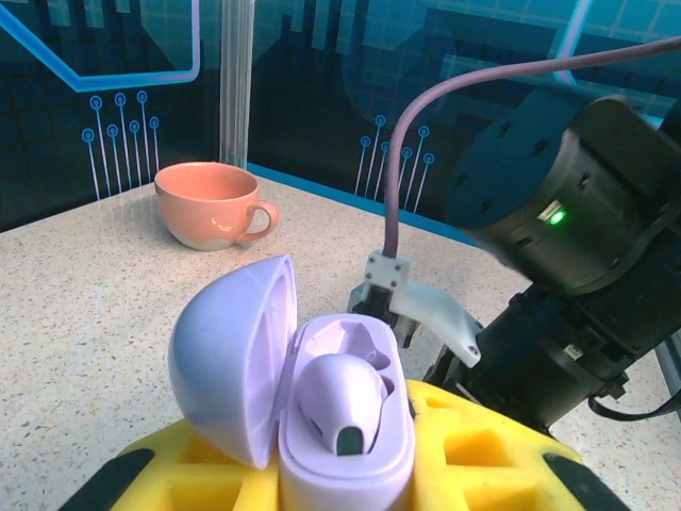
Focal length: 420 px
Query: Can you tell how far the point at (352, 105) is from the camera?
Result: 67.8 centimeters
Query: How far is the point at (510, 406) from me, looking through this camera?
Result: 20.1 centimeters
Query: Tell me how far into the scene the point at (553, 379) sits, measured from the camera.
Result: 19.0 centimeters
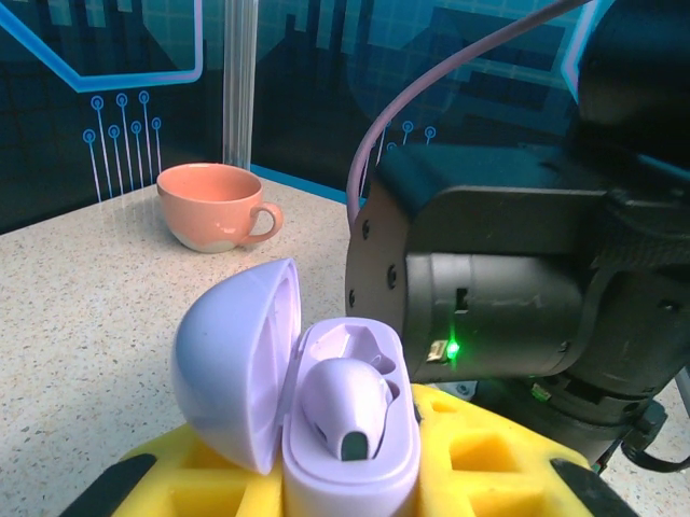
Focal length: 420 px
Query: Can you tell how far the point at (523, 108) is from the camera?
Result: 58.0 centimeters
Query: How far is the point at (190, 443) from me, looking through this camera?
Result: 6.8 centimeters
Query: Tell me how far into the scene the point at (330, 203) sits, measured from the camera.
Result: 67.4 centimeters
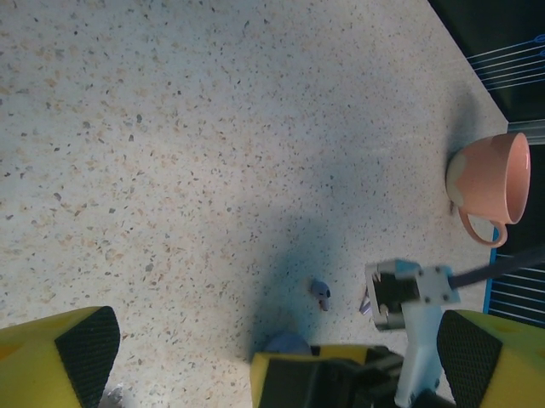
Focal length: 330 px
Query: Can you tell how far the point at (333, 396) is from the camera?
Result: 18.6 centimeters
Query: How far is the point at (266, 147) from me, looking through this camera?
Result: 24.2 centimeters
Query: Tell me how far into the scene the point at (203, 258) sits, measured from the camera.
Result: 21.3 centimeters
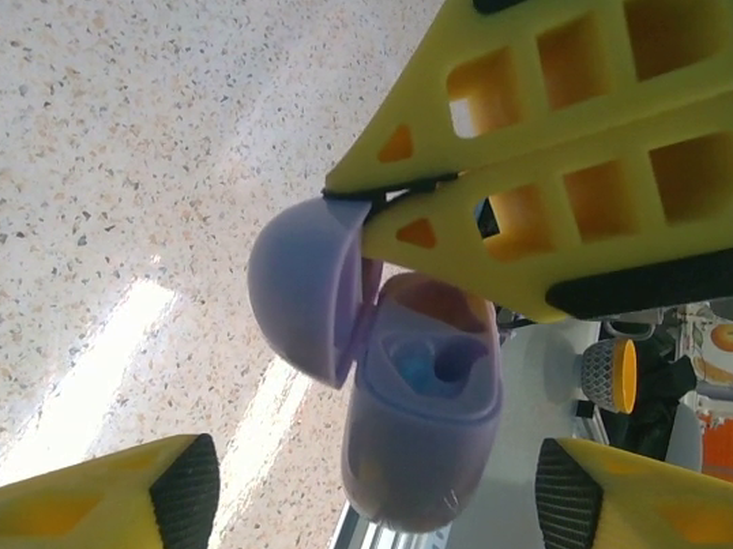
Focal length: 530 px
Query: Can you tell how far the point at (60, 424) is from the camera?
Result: 19.1 centimeters
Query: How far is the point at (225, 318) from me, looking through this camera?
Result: 25.4 centimeters
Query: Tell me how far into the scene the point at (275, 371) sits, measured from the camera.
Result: 28.2 centimeters
